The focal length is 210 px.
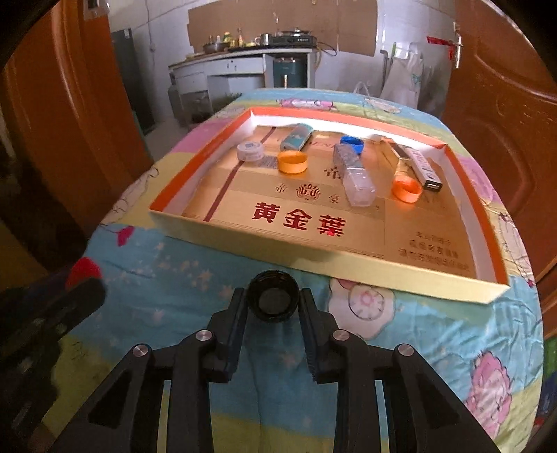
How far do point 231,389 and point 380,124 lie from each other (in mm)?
325

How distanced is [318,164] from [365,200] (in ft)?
0.237

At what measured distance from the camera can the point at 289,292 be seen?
122mm

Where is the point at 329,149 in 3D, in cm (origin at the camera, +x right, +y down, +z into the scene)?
(6.7, -10.9, 24.1)

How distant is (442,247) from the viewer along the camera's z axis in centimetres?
14.7

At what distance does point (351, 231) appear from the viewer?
0.162 metres

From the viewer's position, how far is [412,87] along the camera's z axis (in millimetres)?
841

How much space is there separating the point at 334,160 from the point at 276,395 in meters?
0.213

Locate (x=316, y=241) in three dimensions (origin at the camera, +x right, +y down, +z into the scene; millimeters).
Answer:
(32, 2, 160)

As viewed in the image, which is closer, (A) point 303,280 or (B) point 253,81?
(A) point 303,280

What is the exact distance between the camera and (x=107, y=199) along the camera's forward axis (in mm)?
203

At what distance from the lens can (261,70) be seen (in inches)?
48.80

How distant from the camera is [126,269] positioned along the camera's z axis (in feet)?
0.502

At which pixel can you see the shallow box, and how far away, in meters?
(348, 268), 0.126 meters

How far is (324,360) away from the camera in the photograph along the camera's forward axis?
0.230 ft

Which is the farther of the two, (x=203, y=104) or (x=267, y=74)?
(x=203, y=104)

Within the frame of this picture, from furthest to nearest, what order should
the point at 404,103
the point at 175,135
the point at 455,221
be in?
1. the point at 175,135
2. the point at 404,103
3. the point at 455,221
